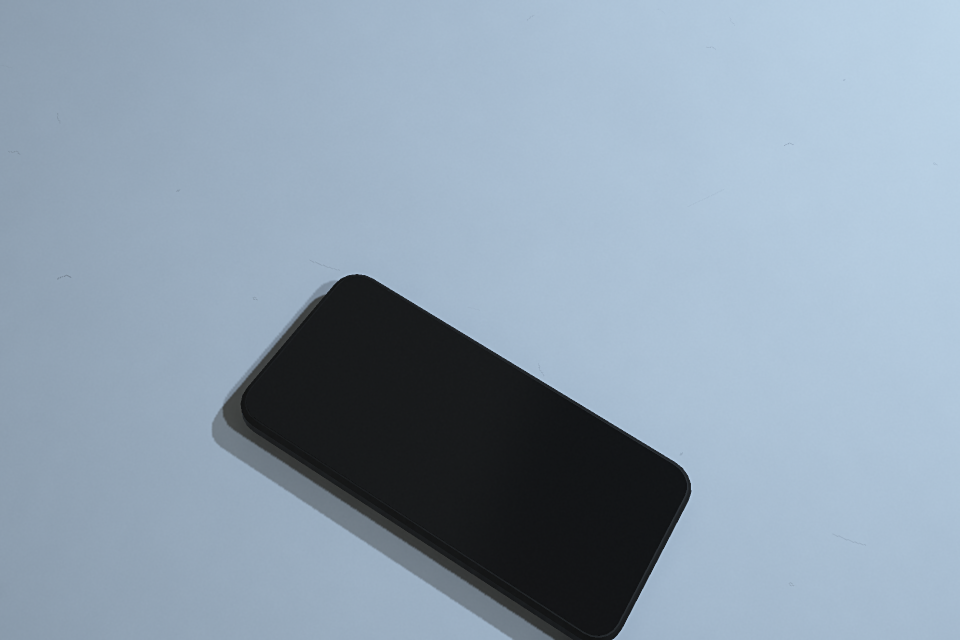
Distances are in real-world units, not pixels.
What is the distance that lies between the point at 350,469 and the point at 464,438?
3.8cm

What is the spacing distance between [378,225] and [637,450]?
126 mm

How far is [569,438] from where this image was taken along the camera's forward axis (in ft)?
1.072

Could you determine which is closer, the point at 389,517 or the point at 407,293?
the point at 389,517

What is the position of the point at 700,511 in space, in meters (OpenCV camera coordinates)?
(0.074, 0.064, 0.329)

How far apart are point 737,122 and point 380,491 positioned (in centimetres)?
22.4

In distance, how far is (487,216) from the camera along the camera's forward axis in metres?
0.376

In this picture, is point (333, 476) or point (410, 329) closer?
point (333, 476)

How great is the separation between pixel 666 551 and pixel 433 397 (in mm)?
91

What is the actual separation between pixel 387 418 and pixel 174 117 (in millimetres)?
152

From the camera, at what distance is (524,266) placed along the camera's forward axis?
36.7 cm

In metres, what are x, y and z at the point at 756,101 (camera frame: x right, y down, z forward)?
(0.119, -0.094, 0.425)

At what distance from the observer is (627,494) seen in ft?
1.049

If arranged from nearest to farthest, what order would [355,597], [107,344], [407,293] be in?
[355,597] → [107,344] → [407,293]

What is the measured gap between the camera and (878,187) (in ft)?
1.345

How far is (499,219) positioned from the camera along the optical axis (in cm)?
37.6

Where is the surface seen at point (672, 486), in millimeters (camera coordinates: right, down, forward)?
(63, 55, 323)

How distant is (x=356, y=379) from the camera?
327 mm

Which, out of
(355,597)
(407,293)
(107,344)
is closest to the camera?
(355,597)

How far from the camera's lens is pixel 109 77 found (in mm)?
384

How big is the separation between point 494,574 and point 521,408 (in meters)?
0.057

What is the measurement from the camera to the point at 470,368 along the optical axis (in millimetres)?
334
